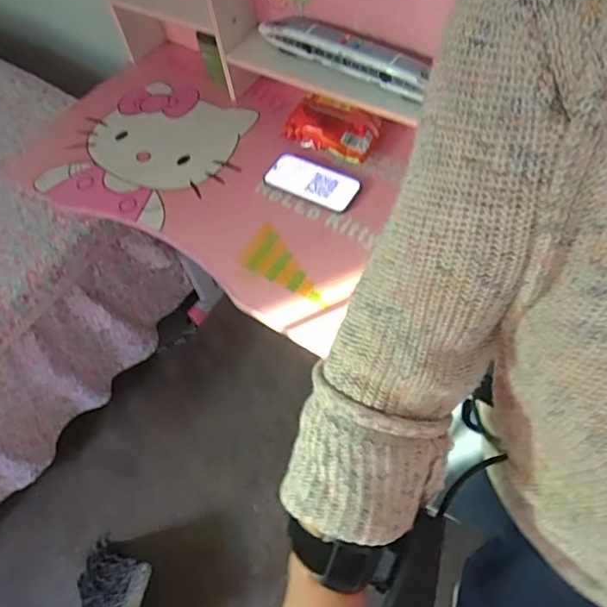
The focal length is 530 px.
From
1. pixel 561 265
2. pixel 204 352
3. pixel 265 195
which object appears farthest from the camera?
pixel 204 352

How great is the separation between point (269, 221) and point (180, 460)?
71.1cm

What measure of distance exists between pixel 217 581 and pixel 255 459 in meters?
0.27

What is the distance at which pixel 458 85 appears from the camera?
0.681 ft

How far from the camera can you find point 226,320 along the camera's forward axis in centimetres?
152.1

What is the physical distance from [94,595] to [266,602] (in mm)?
366

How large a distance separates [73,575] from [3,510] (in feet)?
0.74

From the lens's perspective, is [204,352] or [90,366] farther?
[204,352]

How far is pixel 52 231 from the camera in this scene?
3.587 feet

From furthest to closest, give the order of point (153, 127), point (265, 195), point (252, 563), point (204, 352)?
point (204, 352) > point (252, 563) > point (153, 127) > point (265, 195)

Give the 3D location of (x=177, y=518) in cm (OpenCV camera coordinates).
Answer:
(-29.1, 49.6, 123.1)

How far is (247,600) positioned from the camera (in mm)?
1122

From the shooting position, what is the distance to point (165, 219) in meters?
0.90

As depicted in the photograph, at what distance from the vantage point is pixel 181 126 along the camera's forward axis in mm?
1019

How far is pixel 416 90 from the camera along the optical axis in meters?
0.82

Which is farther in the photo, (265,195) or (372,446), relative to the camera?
(265,195)

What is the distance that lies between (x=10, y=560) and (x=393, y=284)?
1.31 m

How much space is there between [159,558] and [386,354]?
1098mm

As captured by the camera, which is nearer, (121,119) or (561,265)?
(561,265)

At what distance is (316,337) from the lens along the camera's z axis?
2.507ft

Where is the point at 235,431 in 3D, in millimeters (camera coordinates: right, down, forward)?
(-169, 321, 1335)

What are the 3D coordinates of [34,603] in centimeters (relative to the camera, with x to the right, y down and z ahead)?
(-59.1, 65.9, 118.0)

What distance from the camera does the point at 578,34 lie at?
16.8cm
